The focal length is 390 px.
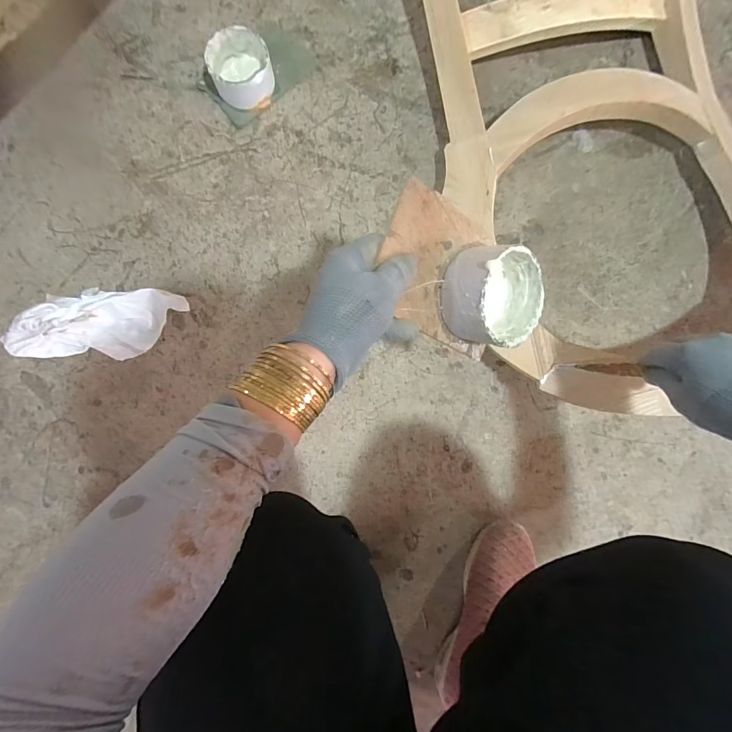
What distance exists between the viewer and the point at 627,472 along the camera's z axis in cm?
54.3

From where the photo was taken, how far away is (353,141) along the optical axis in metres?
0.569

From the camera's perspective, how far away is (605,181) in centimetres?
57.6

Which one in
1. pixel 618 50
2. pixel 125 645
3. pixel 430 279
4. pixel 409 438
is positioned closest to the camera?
pixel 125 645

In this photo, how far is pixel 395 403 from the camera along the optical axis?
1.767ft

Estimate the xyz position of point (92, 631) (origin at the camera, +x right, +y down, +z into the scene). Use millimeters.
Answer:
(-115, 111, 162)

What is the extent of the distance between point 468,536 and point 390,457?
0.151 metres

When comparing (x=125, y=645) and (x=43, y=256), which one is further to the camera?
(x=43, y=256)

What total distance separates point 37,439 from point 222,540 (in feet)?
1.629

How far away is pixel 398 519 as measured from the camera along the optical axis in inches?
20.82

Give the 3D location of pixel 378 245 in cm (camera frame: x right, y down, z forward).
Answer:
(0.9, -9.3, 29.6)

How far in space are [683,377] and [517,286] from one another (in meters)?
0.156

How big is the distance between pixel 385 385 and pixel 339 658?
0.309 meters

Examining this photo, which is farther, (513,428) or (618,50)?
(618,50)

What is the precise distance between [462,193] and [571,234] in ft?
0.592

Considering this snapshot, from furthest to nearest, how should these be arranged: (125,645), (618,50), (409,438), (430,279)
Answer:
(618,50)
(409,438)
(430,279)
(125,645)

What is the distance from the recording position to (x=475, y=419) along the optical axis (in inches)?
21.29

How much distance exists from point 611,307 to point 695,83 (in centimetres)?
33.6

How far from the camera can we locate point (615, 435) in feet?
1.794

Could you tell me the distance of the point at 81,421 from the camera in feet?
1.734

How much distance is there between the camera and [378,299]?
257 millimetres

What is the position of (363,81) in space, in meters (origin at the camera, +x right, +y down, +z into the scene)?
(-0.004, -0.425, 0.577)

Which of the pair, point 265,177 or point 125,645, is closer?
point 125,645
